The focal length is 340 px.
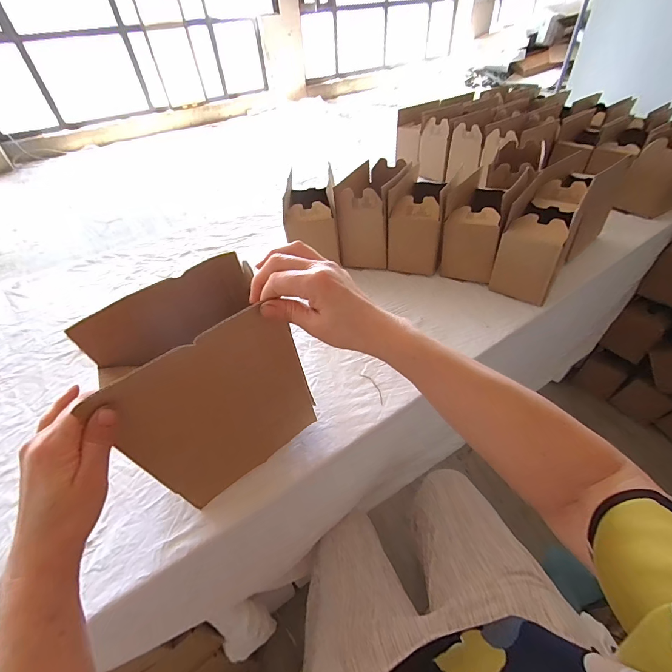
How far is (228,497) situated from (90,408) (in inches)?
8.84

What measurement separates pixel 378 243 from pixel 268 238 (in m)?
0.340

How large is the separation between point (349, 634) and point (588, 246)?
105.4 centimetres

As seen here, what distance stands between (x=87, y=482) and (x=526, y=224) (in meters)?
0.731

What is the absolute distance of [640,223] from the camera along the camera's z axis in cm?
89.8

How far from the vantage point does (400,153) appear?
1276 mm

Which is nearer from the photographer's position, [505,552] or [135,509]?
[135,509]

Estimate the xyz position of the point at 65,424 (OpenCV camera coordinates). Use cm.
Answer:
(-20.3, 6.7, 25.4)

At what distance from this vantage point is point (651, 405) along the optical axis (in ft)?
3.775

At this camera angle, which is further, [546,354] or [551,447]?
[546,354]

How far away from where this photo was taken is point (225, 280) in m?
0.392

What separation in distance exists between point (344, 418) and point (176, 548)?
0.262 m

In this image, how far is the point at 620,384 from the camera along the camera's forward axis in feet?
3.954

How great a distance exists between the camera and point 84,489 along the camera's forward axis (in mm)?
256

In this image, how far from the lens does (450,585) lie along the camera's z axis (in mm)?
518

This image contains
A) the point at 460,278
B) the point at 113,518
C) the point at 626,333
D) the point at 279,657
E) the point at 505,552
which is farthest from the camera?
the point at 626,333

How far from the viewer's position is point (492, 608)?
0.465 meters

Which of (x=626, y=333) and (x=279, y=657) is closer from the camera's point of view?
(x=279, y=657)

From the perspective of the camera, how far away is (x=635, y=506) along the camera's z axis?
0.799 ft

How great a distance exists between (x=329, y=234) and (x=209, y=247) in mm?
382

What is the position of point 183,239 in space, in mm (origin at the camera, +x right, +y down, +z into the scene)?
(-429, -270, 950)

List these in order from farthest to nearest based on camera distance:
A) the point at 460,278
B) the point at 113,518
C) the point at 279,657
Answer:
the point at 279,657, the point at 460,278, the point at 113,518

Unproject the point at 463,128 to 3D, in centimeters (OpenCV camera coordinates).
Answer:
(39.7, -64.7, 105.6)
